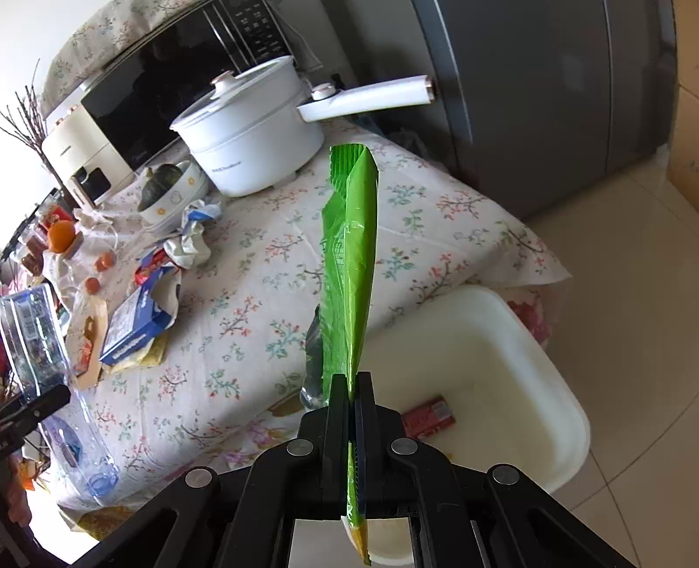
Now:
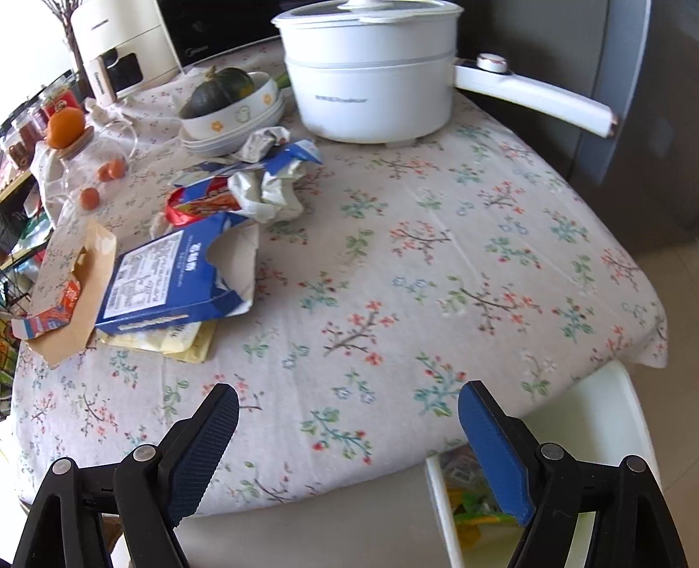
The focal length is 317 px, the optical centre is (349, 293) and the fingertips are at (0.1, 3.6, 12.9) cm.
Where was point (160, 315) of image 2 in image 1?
[131, 338]
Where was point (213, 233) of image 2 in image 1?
[154, 281]
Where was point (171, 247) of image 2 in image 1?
[135, 297]
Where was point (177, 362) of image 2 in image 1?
[147, 369]
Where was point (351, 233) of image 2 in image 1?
[242, 258]
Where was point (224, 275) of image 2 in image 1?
[160, 304]
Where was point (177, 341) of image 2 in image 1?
[142, 353]
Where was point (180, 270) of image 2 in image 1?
[138, 309]
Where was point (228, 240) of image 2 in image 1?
[164, 283]
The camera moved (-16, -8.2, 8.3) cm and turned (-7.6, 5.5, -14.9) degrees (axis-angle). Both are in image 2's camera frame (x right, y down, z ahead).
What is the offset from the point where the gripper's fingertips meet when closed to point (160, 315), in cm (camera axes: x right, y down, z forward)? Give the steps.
In image 1: (131, 338)
Lens distortion: too large to triangulate
Depth ≈ 23.1 cm
Right of the camera ≈ -15.8 cm
Down from the camera ≈ 1.8 cm
Offset = (right, down, depth) - fingertips = (-15.8, 1.8, 23.1) - (0.1, 3.6, 12.9) = (-15.9, -1.8, 10.2) cm
Between the fingers? no
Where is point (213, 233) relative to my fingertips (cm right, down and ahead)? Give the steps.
In image 1: (154, 281)
Lens distortion: too large to triangulate
Depth ≈ 24.8 cm
Right of the camera ≈ -11.5 cm
Down from the camera ≈ -5.2 cm
Offset = (right, down, depth) - fingertips = (-11.5, -5.2, 24.8) - (0.1, 3.6, 12.9) = (-11.6, -8.8, 11.9) cm
Between the fingers? no
